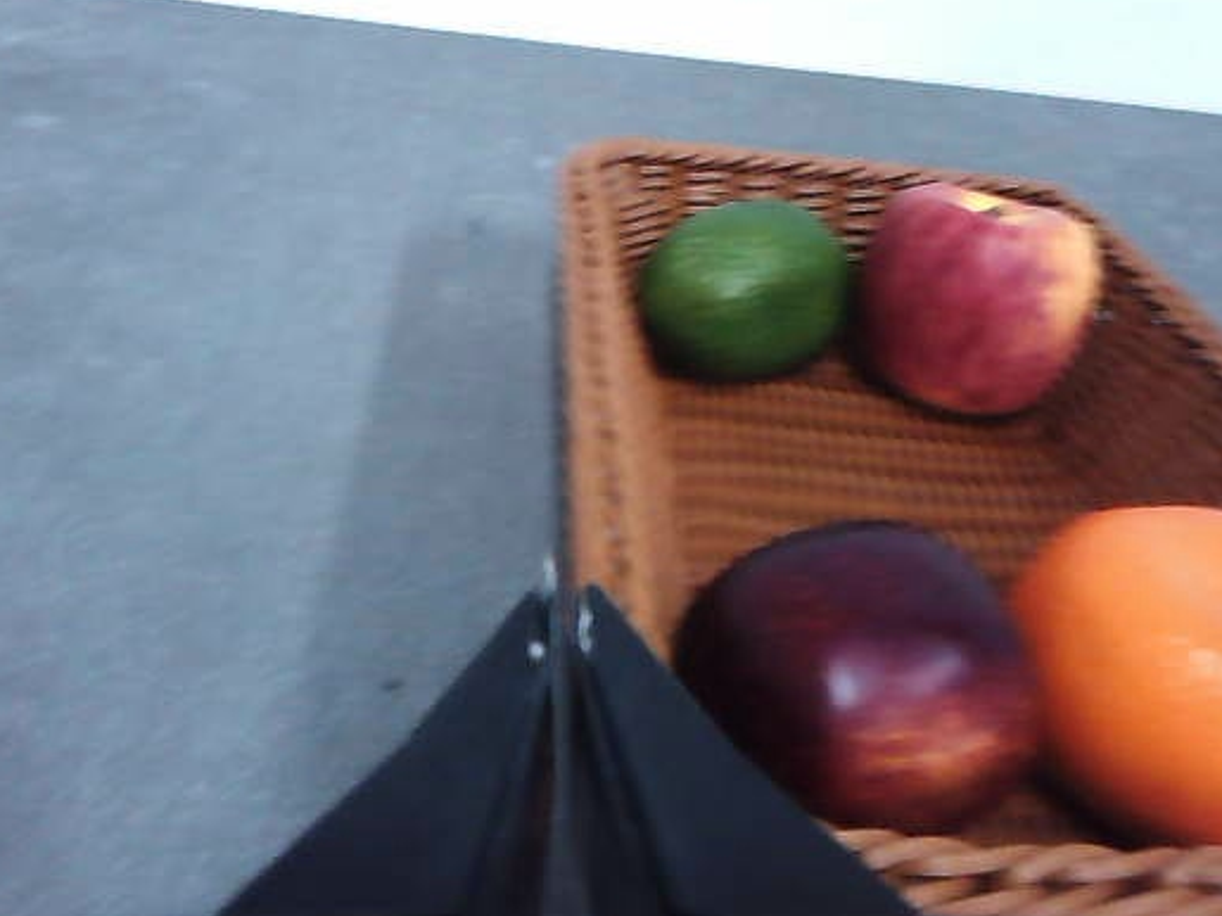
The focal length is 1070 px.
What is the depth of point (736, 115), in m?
0.633
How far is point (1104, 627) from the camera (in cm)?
21.5
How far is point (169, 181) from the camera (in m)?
0.472
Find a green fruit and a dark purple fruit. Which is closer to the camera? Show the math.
Green fruit: pixel (746, 290), depth ~ 33.3 cm
Dark purple fruit: pixel (864, 670), depth ~ 19.2 cm
Compare the depths: 19.2 < 33.3
Answer: dark purple fruit
